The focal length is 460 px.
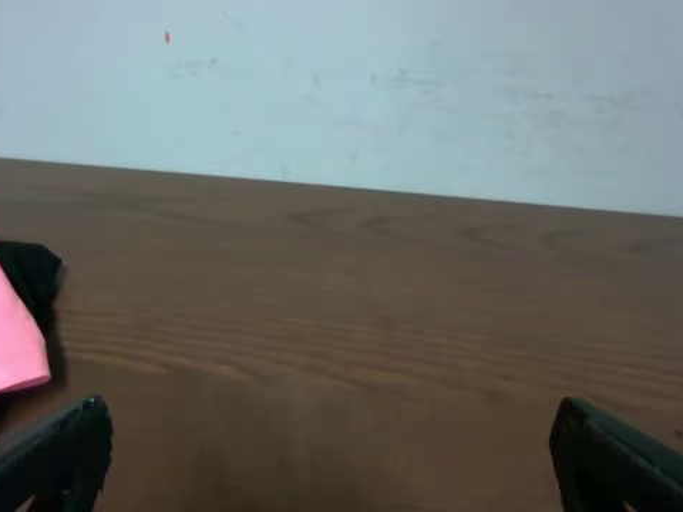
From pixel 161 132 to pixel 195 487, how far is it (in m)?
0.467

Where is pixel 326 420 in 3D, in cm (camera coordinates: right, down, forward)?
(-1.0, 10.6, 29.6)

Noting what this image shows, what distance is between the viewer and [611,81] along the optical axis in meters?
0.553

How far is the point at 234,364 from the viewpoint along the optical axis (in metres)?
0.327

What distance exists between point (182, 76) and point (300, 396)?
427 mm

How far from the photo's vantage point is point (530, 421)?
0.312m

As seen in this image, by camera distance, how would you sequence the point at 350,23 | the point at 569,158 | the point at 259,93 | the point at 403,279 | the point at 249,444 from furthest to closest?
1. the point at 569,158
2. the point at 259,93
3. the point at 350,23
4. the point at 403,279
5. the point at 249,444

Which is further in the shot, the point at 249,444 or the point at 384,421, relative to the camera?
the point at 384,421

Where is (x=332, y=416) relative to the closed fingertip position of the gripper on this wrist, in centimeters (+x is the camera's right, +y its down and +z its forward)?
(-0.2, 7.0, 20.3)

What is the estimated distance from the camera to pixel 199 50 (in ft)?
1.757

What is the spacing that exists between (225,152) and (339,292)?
0.944 ft

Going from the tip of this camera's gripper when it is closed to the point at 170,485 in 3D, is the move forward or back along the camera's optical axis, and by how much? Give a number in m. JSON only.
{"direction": "forward", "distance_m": 0.152}

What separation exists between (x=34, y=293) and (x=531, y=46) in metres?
0.556

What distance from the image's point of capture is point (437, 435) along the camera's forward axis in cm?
29.4

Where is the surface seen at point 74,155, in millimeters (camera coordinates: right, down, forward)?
(-355, -133, 600)

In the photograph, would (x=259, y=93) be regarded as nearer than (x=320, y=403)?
No

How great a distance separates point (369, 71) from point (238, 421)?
0.426m

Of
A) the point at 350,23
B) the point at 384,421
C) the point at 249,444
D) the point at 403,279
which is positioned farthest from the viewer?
the point at 350,23

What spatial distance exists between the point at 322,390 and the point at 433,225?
11.47 inches

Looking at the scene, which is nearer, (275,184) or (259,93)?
(259,93)

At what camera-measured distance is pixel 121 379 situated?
30.5 centimetres

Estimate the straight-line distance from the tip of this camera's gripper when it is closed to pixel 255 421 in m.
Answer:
0.212

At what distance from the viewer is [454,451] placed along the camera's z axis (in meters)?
0.285

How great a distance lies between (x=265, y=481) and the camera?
25.5 centimetres

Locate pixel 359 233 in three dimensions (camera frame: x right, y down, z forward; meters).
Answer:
(0.019, -0.024, 0.514)

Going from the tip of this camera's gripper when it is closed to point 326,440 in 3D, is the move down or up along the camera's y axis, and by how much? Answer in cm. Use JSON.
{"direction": "down", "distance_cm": 7.9}

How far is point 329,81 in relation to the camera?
0.554 meters
